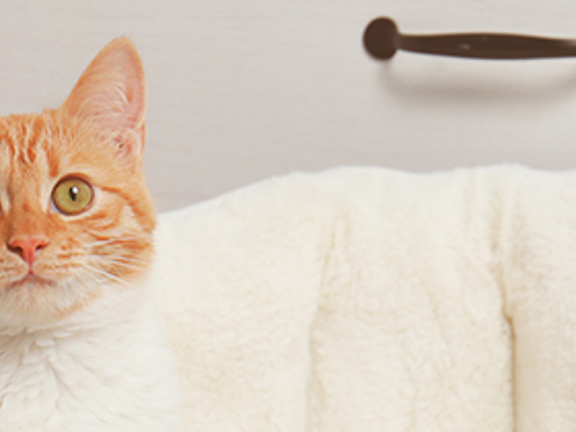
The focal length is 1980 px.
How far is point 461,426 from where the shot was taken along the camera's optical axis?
4.83ft

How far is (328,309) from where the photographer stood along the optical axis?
4.72 feet

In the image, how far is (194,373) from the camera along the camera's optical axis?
4.34 ft

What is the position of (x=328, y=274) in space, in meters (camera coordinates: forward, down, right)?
(1.43, 0.04, 0.03)

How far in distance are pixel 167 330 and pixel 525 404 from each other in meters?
0.32

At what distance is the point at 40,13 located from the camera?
153 centimetres

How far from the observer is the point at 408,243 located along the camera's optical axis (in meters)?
1.44

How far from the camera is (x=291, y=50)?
4.93 feet

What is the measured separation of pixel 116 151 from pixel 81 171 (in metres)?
0.04

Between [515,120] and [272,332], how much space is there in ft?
0.85

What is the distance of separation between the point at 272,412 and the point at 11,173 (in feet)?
1.63

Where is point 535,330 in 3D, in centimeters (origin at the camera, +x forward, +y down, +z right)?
(146, 8, 18)

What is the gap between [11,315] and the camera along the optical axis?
932mm

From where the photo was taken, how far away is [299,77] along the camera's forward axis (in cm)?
151

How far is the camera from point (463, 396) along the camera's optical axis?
1467mm

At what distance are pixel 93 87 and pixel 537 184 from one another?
0.55 m

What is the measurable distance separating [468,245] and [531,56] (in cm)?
14

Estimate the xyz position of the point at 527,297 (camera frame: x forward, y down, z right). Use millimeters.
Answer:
(1455, 60, 174)
